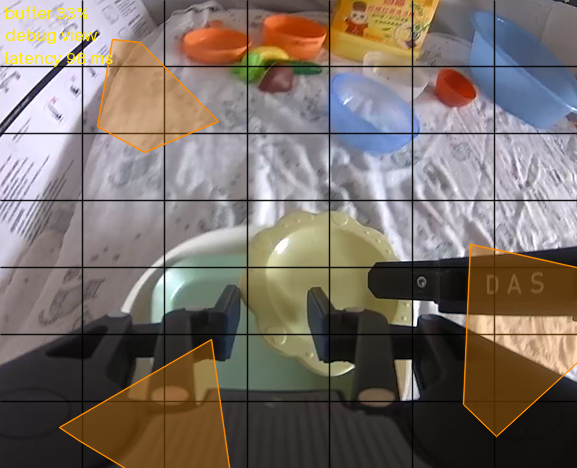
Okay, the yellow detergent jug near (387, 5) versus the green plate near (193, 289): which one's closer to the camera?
the green plate

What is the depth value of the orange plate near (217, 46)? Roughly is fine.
43 cm

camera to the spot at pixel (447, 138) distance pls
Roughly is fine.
41 cm

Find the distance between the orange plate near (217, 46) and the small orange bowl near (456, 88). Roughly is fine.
36 cm

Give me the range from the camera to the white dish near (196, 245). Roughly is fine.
24 cm

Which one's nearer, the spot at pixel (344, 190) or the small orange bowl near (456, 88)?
the spot at pixel (344, 190)

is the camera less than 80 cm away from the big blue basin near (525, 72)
yes

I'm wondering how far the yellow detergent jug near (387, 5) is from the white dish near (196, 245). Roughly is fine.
42 cm

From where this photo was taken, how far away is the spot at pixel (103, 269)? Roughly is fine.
24 cm

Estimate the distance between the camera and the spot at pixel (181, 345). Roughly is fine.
8 cm

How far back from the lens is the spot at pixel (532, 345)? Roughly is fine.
26 cm

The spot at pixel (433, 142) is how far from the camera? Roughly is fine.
40 cm

